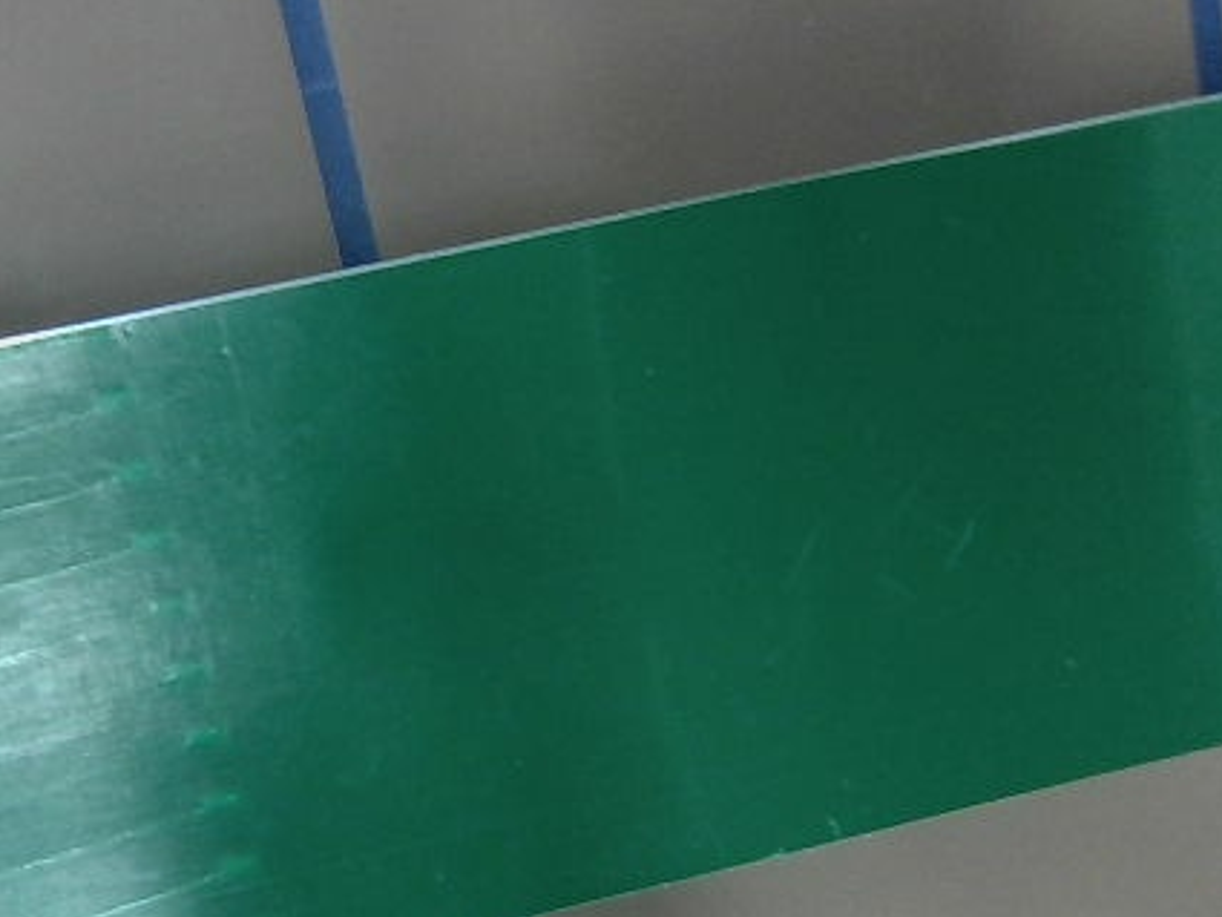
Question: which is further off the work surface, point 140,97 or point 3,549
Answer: point 3,549

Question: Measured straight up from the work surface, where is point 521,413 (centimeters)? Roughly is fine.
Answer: 7 cm

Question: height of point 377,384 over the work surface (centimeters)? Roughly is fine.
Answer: 7 cm

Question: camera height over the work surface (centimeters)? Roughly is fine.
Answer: 36 cm

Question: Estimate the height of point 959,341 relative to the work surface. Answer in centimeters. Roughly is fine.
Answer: 7 cm

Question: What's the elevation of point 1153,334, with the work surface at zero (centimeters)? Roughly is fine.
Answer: 7 cm

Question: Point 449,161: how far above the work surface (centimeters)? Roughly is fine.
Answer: 0 cm

